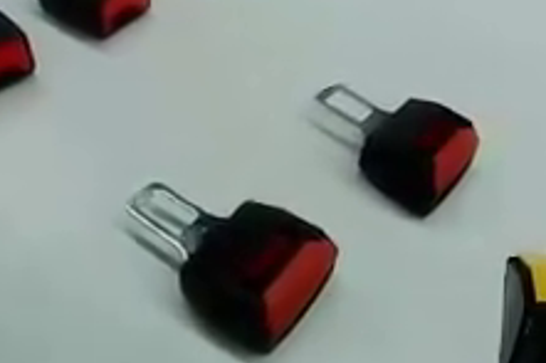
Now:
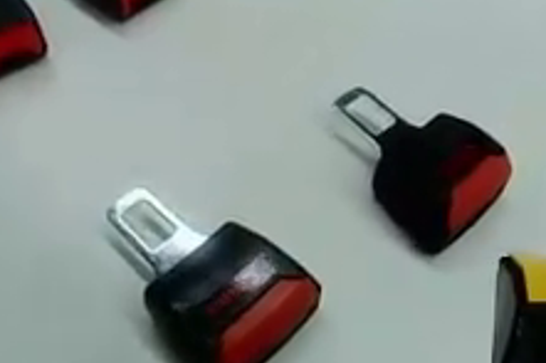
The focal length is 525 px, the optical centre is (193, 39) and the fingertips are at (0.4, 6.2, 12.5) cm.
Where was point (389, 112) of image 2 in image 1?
[364, 102]
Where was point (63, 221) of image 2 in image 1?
[78, 219]
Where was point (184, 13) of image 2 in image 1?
[159, 30]
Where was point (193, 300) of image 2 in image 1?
[230, 271]
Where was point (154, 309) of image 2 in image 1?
[187, 286]
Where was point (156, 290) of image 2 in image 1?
[193, 264]
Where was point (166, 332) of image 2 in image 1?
[199, 305]
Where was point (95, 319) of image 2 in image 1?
[120, 303]
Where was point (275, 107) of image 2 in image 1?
[257, 107]
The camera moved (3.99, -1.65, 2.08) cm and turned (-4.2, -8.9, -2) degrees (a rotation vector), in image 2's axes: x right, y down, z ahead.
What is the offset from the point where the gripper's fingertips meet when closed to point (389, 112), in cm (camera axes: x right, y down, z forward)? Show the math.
Match in image 1: (364, 102)
Lens distortion: noticeable, but triangulation still works here
Corrected for the turn = (364, 102) rotated by (4.2, 8.9, 2) degrees = (456, 74)
Shift in x = 456 - 389 = 67 px
Pixels from centre = 456 - 193 = 263 px
Depth = (focal length * move right - pixels from centre * move ahead) / shift = (525 * 3.99 - 263 * 2.08) / 67 = (2094.75 - 547.04) / 67 = 1547.71 / 67 = 23.1 cm
Right of the camera ≈ 9.1 cm
Down from the camera ≈ 3.4 cm
From the fingertips = (right, down, depth) - fingertips = (9.1, 3.4, 23.1) - (0.4, 6.2, 12.5) = (8.7, -2.8, 10.6) cm
If I closed now, would that point be between the fingertips? no
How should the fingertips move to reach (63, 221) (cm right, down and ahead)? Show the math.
Match in image 1: (78, 219)
Lens distortion: noticeable, but triangulation still works here
Corrected for the turn = (78, 219) rotated by (4.2, 8.9, 2) degrees = (158, 171)
Shift in x = 158 - 63 = 95 px
Pixels from centre = 158 - 193 = -35 px
Depth = (focal length * move right - pixels from centre * move ahead) / shift = (525 * 3.99 - (-35) * 2.08) / 95 = (2094.75 - (-72.8)) / 95 = 2167.55 / 95 = 22.8 cm
Right of the camera ≈ -6.0 cm
Down from the camera ≈ 8.4 cm
From the fingertips = (right, down, depth) - fingertips = (-6.0, 8.4, 22.8) - (0.4, 6.2, 12.5) = (-6.4, 2.2, 10.3) cm
If I closed now, would that point be between the fingertips? no
